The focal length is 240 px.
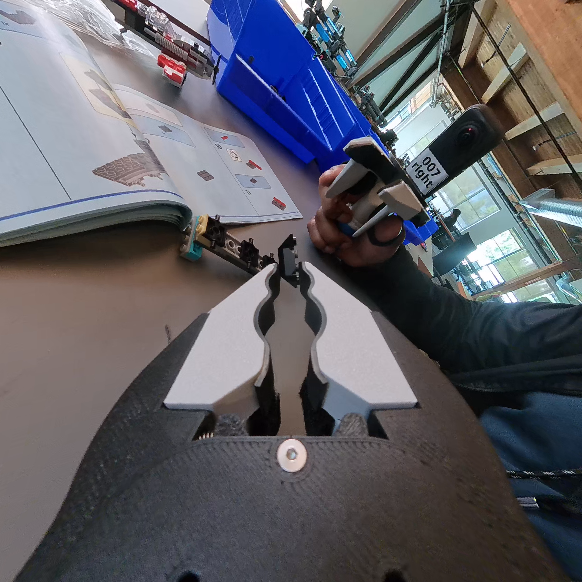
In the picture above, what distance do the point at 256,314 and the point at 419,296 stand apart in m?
0.322

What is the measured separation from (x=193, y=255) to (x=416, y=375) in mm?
146

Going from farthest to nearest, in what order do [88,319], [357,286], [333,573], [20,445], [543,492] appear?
[357,286]
[543,492]
[88,319]
[20,445]
[333,573]

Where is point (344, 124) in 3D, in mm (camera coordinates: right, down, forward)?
(93, -288, 423)

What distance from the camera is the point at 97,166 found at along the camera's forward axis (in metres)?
0.120

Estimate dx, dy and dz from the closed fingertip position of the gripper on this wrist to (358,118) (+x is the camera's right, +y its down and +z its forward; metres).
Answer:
(0.170, -0.418, 0.463)

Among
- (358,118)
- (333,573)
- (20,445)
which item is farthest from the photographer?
(358,118)

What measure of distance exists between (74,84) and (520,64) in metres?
6.854

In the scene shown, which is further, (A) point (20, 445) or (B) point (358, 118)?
(B) point (358, 118)

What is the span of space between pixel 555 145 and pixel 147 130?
21.780 ft

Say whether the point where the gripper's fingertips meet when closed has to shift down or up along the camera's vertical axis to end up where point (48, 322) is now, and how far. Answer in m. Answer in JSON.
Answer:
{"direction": "down", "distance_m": 0.030}

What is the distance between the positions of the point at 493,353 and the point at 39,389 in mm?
440

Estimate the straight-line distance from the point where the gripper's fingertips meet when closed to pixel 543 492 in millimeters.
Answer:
295

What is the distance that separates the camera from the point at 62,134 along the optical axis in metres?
0.116

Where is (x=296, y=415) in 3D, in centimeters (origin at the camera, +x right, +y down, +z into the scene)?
(0.4, 8.8, 17.3)

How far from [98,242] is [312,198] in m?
0.323

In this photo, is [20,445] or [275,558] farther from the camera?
[20,445]

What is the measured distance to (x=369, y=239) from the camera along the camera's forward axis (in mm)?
274

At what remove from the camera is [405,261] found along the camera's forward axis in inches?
12.96

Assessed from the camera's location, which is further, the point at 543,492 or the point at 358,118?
the point at 358,118

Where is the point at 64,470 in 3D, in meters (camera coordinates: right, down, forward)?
(-0.082, 0.065, 0.089)

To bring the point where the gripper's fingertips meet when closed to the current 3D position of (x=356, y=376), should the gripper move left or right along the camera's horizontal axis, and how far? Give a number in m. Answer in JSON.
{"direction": "right", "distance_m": 0.019}

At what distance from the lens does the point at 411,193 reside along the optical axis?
0.187m

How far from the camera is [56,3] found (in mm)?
187

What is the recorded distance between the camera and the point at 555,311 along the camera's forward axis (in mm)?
310

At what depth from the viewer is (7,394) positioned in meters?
0.088

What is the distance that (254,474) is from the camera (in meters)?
0.048
